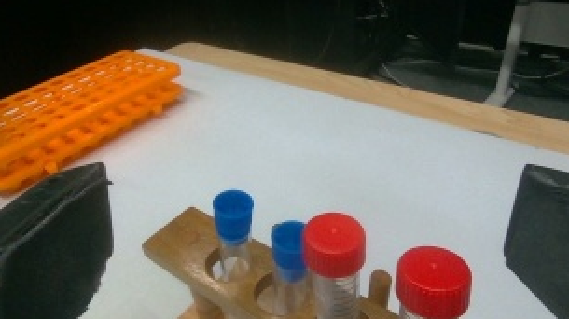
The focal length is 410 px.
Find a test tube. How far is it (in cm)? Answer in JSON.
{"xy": [433, 273], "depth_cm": 11.7}
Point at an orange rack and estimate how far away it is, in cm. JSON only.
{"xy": [51, 124], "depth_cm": 39.6}
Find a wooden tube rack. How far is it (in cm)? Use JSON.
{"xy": [180, 247], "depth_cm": 19.7}
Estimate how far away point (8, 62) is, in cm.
105.3
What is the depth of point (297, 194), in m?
0.35
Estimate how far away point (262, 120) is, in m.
0.46
